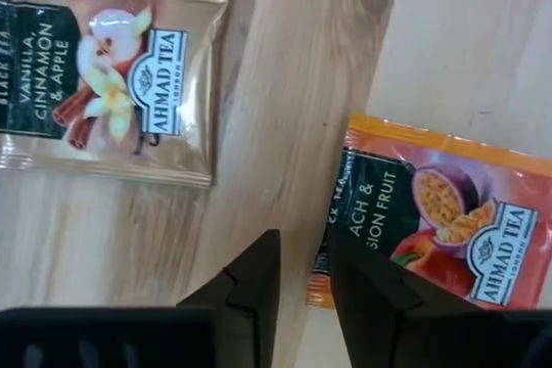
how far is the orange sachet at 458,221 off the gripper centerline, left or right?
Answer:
right by 4.8 centimetres
